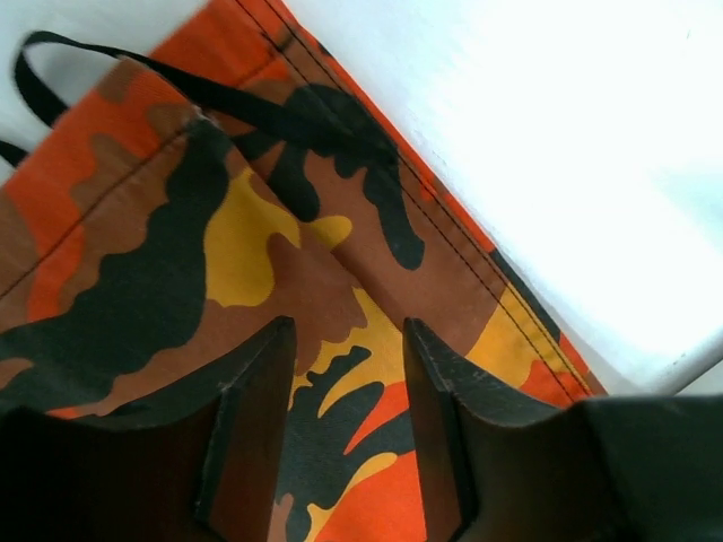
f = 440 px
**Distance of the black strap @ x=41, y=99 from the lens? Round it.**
0.14 m or so.

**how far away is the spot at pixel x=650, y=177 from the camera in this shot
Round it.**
It's roughly 0.16 m from the lens.

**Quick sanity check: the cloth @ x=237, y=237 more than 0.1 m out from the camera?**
yes

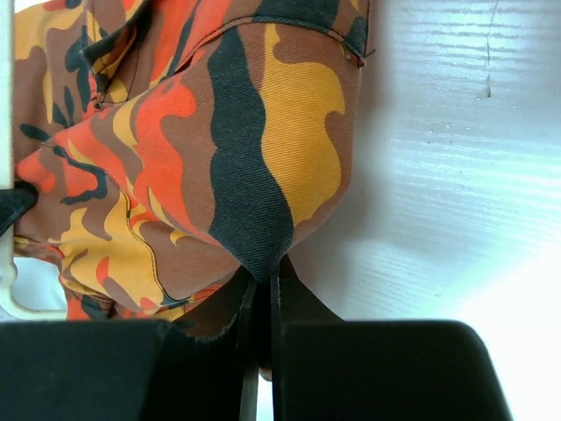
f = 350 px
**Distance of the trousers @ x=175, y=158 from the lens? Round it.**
0.14 m or so.

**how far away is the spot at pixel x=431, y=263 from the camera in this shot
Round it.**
It's roughly 0.17 m from the lens.

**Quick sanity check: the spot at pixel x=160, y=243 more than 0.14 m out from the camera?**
yes

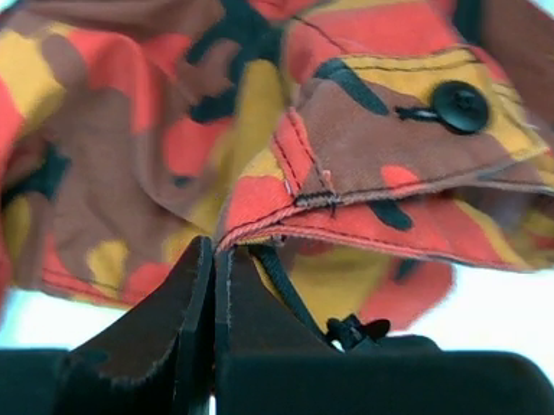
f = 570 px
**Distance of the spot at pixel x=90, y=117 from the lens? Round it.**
0.31 m or so.

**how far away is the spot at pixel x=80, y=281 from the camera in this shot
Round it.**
It's roughly 0.31 m from the lens.

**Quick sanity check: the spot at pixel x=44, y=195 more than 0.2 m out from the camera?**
yes

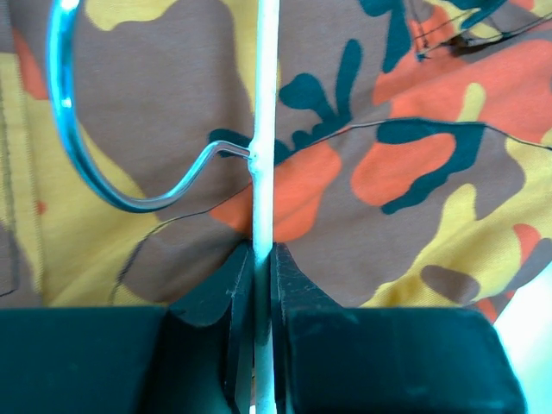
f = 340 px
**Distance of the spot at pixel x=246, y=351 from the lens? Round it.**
0.09 m or so.

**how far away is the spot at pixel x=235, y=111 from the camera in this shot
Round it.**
It's roughly 0.13 m from the lens.

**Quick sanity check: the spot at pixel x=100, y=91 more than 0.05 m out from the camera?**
yes

